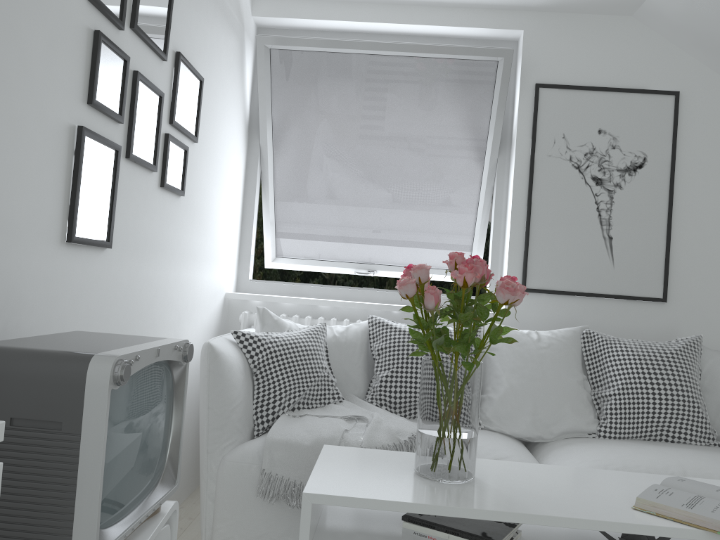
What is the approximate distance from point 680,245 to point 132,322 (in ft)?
8.60

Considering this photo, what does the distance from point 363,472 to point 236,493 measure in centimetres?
71

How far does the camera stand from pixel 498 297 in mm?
1473

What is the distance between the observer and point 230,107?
119 inches

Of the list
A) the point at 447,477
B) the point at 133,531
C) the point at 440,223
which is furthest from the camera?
the point at 440,223

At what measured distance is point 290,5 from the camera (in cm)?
329

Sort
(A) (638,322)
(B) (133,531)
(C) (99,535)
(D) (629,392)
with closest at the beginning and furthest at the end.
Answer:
(C) (99,535), (B) (133,531), (D) (629,392), (A) (638,322)

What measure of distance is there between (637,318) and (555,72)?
1320mm

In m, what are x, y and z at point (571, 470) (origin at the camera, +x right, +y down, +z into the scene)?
(0.62, 0.58, 1.82)

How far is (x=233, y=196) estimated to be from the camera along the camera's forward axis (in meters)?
3.19

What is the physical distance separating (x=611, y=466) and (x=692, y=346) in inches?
33.2

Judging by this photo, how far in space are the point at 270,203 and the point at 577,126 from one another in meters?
1.71

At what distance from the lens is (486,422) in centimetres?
259

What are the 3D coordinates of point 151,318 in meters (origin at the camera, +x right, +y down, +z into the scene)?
(-0.74, 0.17, 2.23)

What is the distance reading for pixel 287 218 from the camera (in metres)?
3.65

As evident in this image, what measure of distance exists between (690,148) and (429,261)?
1485 mm

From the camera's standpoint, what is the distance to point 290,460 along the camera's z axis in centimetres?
212

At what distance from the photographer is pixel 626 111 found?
10.4 ft

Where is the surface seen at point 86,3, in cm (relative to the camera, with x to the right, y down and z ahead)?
(-71, -70, 163)

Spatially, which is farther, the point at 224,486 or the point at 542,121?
the point at 542,121

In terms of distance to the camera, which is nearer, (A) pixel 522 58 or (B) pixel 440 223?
(A) pixel 522 58

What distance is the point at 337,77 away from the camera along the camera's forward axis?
10.7ft

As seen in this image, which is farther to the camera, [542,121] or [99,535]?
[542,121]
